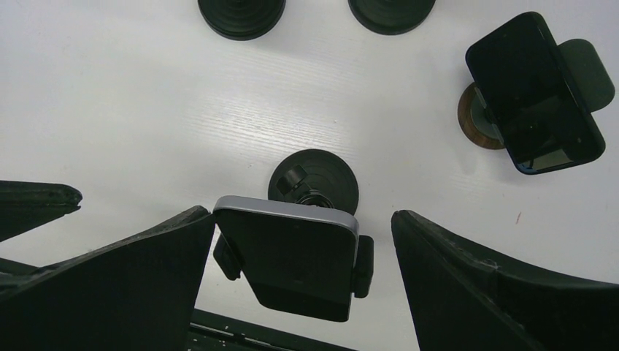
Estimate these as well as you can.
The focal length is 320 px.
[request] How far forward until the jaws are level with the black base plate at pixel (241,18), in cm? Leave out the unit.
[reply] 32.0
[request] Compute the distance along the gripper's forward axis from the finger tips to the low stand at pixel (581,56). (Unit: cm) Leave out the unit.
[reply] 17.3
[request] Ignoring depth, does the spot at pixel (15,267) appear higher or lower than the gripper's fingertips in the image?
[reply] lower
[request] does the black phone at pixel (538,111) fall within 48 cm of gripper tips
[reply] yes
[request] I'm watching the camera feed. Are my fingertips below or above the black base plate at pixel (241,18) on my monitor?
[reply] below
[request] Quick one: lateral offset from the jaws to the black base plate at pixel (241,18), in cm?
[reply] left 8.0
